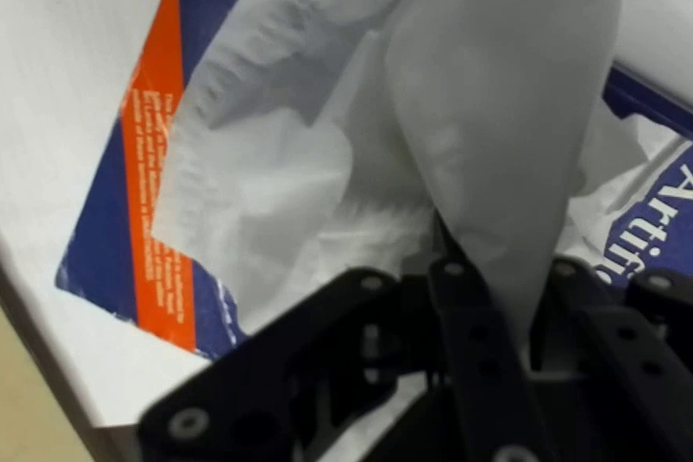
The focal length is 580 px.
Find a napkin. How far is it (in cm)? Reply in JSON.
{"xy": [504, 70], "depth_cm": 14.3}
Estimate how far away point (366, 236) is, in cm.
16.0
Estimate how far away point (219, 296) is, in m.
0.212
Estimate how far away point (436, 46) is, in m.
0.148
